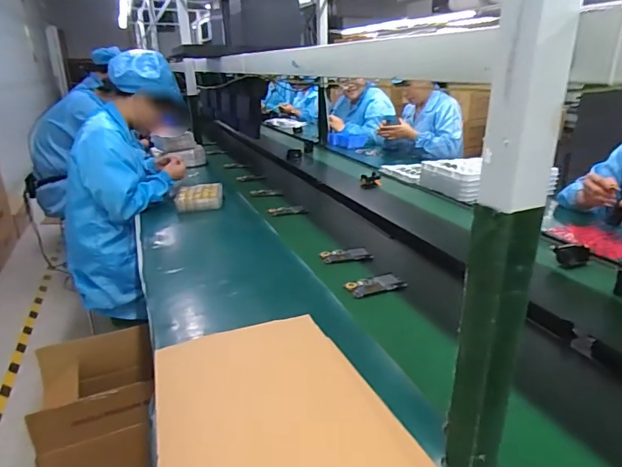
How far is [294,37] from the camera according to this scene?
2201 millimetres

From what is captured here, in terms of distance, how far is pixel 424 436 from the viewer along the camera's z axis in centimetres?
53.4

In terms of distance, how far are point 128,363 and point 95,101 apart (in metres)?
1.201

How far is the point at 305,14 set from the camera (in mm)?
2165

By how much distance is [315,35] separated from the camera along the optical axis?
2216mm

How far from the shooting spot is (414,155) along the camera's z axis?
223.0 cm

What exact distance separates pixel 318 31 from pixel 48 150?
1447 mm

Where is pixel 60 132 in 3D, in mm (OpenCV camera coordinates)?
(-1183, -477, 2070)

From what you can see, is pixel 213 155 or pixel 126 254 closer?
pixel 126 254

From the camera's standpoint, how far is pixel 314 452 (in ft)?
1.745

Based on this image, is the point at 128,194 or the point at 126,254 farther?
the point at 126,254

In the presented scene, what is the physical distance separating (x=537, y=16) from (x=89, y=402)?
1324mm

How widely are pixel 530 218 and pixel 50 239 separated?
2.635 metres

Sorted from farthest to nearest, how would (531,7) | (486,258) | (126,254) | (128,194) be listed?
1. (126,254)
2. (128,194)
3. (486,258)
4. (531,7)

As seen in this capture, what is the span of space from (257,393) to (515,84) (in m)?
0.477

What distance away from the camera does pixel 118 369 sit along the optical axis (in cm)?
148.9

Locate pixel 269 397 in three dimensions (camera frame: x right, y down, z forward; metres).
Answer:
(-0.056, 0.221, 0.591)

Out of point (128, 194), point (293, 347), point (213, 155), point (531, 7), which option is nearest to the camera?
point (531, 7)

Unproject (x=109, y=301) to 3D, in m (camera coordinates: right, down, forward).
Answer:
(-0.701, 0.235, 1.524)

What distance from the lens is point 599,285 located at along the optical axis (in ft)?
2.992

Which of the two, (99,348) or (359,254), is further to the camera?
(99,348)

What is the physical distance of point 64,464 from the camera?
117.9cm

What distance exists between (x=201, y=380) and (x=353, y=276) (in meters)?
0.448
